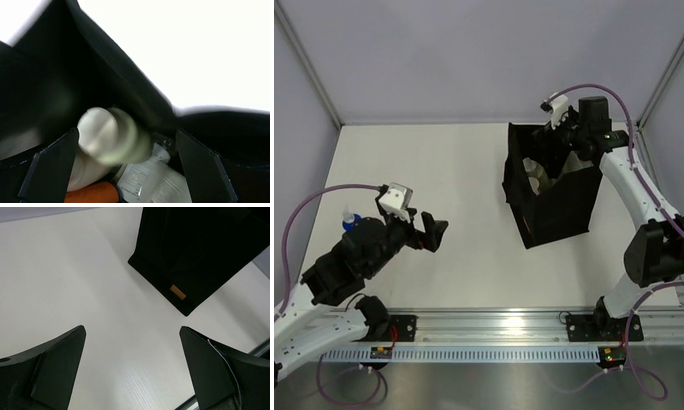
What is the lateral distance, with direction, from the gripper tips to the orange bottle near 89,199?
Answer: left by 57 mm
